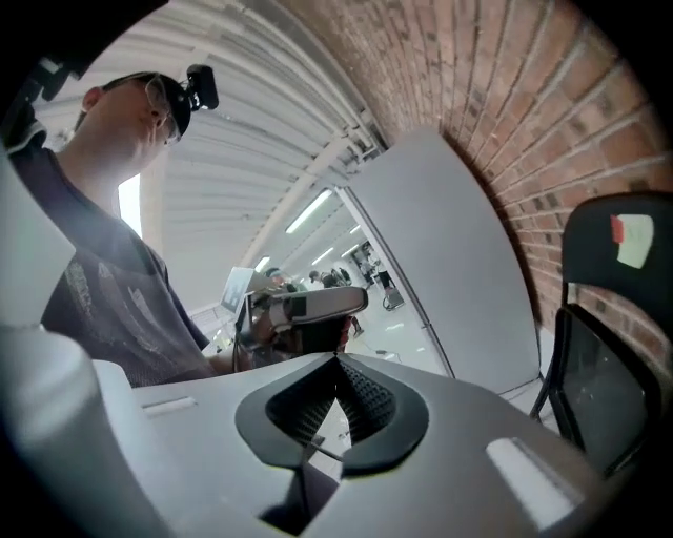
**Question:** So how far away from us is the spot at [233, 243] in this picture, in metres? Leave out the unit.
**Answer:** 2.773

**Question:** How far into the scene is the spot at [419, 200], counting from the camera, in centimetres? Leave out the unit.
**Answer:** 61.1

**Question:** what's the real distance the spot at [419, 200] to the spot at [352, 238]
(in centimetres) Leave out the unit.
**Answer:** 333.1

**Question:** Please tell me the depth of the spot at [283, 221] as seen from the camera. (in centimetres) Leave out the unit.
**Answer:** 290.6

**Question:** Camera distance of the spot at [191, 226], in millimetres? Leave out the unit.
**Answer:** 1779

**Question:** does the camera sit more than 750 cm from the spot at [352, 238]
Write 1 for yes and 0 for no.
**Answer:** 0

